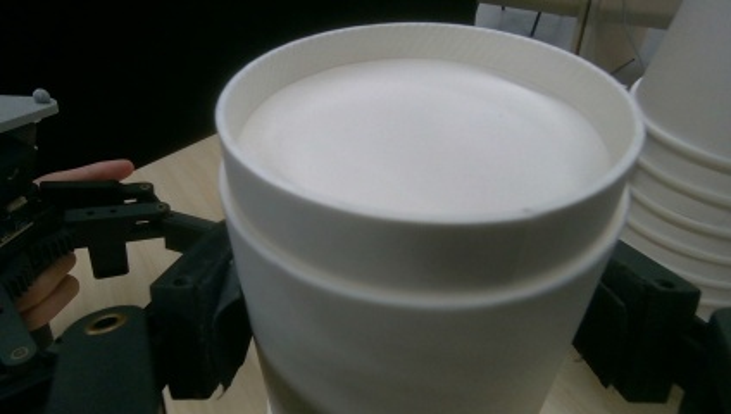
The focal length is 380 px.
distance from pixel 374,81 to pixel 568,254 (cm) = 5.3
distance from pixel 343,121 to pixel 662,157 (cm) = 13.9
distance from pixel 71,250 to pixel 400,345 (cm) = 21.0
